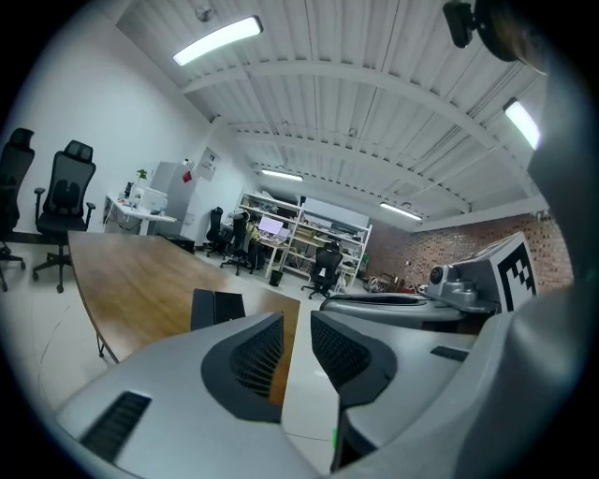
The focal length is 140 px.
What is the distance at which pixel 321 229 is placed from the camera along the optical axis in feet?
11.261

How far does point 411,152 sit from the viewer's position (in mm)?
1583

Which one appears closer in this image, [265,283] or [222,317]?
[222,317]

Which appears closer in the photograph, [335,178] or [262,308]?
[262,308]

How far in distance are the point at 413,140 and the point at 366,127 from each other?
0.669 metres

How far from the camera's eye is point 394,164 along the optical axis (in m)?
1.999

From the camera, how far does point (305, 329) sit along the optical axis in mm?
1461

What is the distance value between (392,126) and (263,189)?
383.4 cm

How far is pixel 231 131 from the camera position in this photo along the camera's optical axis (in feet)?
7.998

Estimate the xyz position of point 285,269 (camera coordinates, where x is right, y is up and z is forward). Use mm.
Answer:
(-339, -887, 3557)

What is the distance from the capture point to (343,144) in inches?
81.42

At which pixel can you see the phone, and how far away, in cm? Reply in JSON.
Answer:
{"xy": [216, 310], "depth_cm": 24.2}

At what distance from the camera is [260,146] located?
9.337 feet

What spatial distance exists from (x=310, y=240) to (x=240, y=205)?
2127 mm

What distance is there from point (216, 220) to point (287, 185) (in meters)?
2.221

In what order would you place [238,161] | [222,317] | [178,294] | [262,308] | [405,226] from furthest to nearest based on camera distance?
[405,226], [238,161], [262,308], [178,294], [222,317]

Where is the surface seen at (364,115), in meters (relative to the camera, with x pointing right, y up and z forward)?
(0.829, 1.525, 1.363)

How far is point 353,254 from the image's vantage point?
133.72 inches
